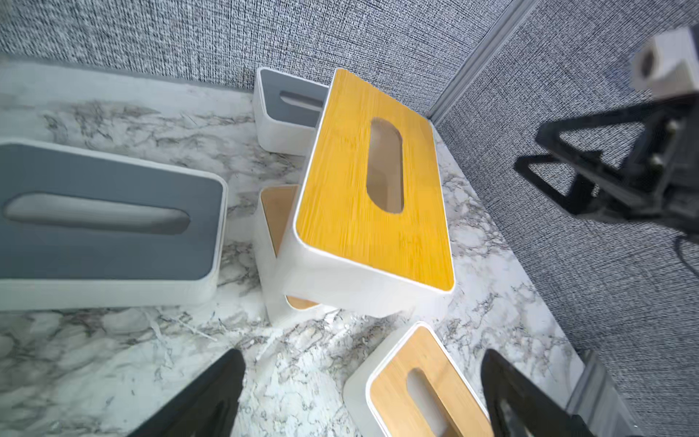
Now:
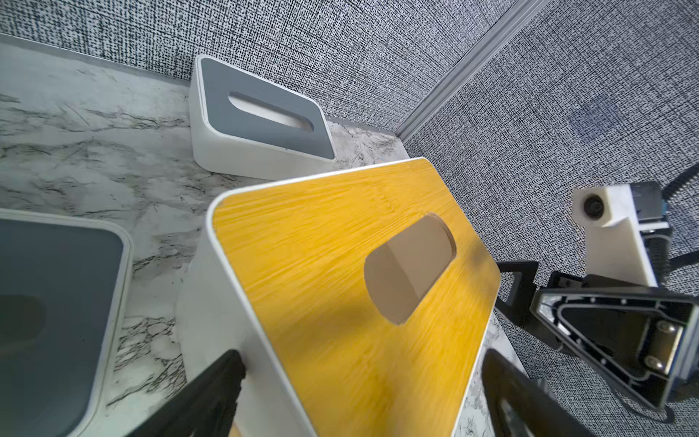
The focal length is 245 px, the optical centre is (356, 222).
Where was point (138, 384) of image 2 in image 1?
[233, 278]
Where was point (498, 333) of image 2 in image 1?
[534, 298]
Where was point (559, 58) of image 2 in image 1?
[591, 13]
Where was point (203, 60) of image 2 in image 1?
[262, 71]
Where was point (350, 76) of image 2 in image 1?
[376, 68]
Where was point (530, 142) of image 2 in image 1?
[564, 104]
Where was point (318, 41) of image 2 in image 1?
[346, 42]
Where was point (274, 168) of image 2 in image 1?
hidden
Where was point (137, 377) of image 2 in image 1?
[232, 274]
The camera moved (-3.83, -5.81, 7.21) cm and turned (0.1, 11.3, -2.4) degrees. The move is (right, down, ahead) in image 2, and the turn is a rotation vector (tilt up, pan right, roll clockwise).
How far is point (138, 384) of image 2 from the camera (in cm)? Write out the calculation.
Match in image 1: (233, 278)
Lens distortion: small, but non-square pixels can throw off triangulation
Estimated depth ~ 18.1 cm
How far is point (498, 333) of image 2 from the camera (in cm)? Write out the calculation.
Match in image 1: (534, 298)
Lens distortion: small, but non-square pixels can throw off triangulation
Estimated depth ~ 56.0 cm
